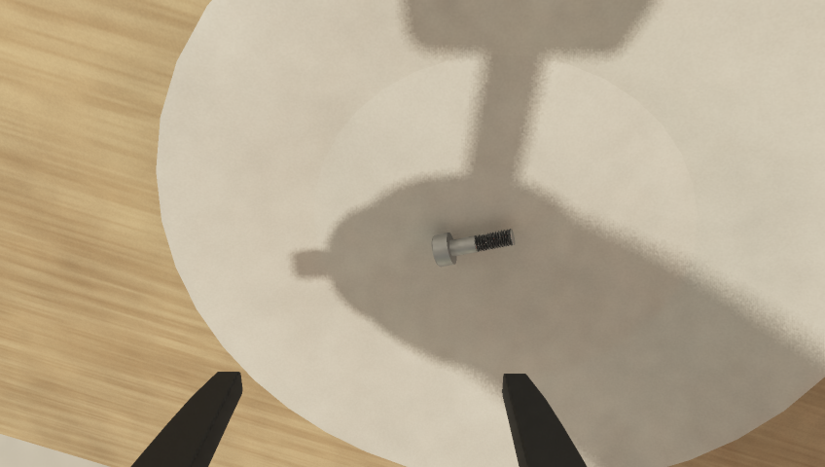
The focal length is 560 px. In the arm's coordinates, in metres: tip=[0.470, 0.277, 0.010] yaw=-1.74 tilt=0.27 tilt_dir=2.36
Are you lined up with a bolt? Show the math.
Bolt: pixel (467, 245)
Spot straight below the gripper: (419, 220)
Offset right in the image ≈ 0.018 m
Offset up in the image ≈ -0.003 m
Image right, in the arm's axes = (cos(yaw), sin(yaw)) = (cos(-1.74), sin(-1.74)) = (-0.168, -0.986)
Image up, in the arm's axes = (-sin(yaw), cos(yaw)) = (0.986, -0.168)
Move = offset right × image right + offset up × image up = 0.018 × (-0.168, -0.986) + (-0.003) × (0.986, -0.168) = (-0.006, -0.017) m
Goal = tip + move = (0.470, 0.277) + (-0.006, -0.017) = (0.464, 0.260) m
Length of the move = √((-0.006)² + (-0.017)²) = 0.018 m
Lined up (within 0.02 m)? 0.018 < 0.02, so yes
